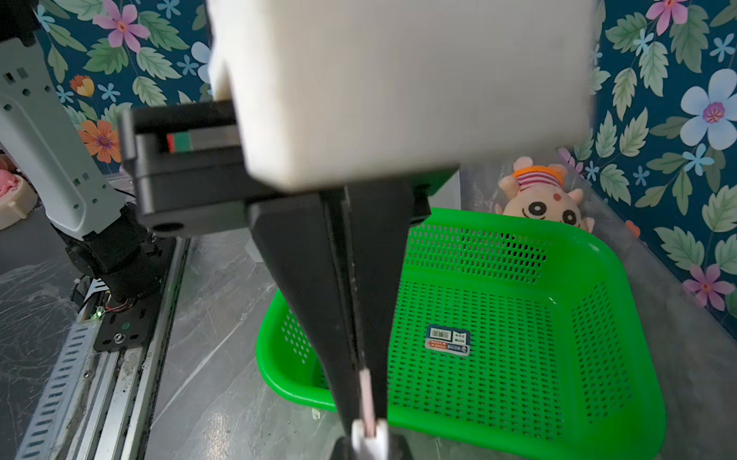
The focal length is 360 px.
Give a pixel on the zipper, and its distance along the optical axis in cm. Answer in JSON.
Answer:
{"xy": [365, 392], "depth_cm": 9.0}

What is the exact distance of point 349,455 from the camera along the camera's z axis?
83 millimetres

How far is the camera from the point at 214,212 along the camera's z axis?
89mm

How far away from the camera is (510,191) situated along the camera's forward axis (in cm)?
55.6

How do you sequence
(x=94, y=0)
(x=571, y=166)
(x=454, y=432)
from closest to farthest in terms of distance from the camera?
(x=454, y=432), (x=94, y=0), (x=571, y=166)

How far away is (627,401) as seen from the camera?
324 mm

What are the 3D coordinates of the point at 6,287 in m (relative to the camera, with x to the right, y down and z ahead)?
(-0.574, 0.085, 0.545)

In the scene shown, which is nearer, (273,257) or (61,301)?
(273,257)

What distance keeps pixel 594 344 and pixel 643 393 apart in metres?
0.092

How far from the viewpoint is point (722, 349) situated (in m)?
0.436

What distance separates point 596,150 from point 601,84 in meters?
0.102

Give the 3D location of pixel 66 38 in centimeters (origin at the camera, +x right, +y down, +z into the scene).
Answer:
(-52.0, -30.4, 61.8)

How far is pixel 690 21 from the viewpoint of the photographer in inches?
18.72

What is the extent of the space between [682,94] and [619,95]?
0.336 ft

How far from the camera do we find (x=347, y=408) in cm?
9.6

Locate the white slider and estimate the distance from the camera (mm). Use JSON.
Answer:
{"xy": [370, 450], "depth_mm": 84}

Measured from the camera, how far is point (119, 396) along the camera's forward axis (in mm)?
421

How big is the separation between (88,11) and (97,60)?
0.242 ft

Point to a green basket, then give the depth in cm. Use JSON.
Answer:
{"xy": [522, 329], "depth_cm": 46.8}

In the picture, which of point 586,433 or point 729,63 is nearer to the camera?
point 586,433
